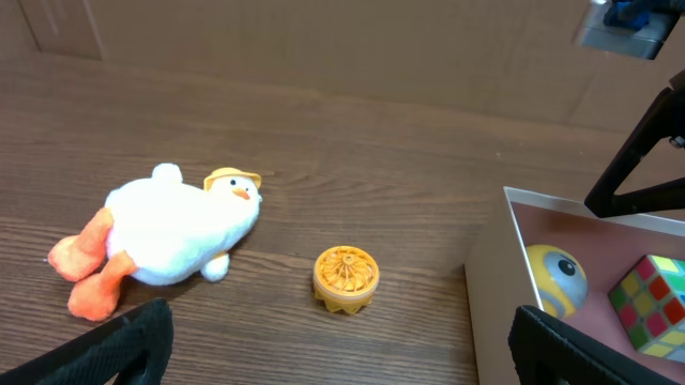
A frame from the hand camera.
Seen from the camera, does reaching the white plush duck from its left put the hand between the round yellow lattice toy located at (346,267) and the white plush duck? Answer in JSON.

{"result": "no"}

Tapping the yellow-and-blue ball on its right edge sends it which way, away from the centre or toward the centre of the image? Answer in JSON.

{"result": "toward the centre"}

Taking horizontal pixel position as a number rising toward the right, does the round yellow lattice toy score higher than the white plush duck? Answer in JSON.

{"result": "yes"}

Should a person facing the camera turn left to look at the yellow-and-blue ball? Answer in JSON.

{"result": "yes"}

